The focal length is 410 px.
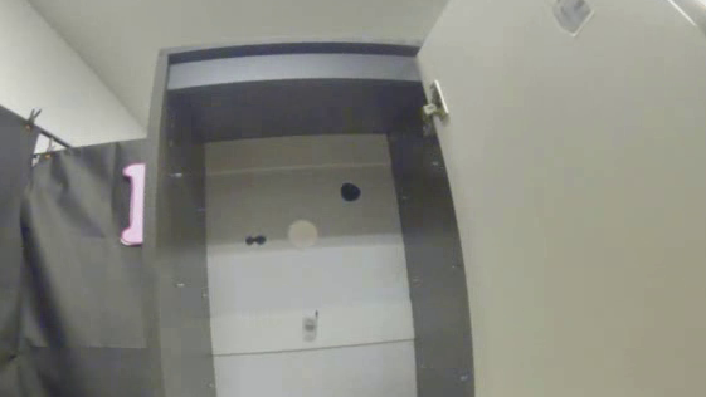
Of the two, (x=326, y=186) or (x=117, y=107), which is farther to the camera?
(x=117, y=107)

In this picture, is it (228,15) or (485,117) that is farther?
(228,15)

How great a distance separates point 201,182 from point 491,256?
513mm

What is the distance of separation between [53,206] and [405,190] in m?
1.05

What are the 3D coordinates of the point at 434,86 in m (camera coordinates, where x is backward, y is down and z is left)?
(-0.545, -0.183, -0.118)

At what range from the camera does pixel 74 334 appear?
0.84 metres

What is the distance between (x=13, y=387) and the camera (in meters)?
0.71

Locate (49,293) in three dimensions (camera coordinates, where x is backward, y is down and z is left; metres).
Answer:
(-0.877, 0.266, 0.857)

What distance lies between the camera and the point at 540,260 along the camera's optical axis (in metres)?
0.34

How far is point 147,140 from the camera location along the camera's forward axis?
0.45 meters

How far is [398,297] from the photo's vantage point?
717 mm

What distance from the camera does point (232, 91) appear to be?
0.55 metres

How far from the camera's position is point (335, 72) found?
1.852ft

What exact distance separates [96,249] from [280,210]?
66.3cm

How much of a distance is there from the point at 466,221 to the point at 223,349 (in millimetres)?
466

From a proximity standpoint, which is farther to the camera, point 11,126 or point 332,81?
point 11,126

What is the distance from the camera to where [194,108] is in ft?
1.93

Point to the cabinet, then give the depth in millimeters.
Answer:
[307, 328], 661 millimeters
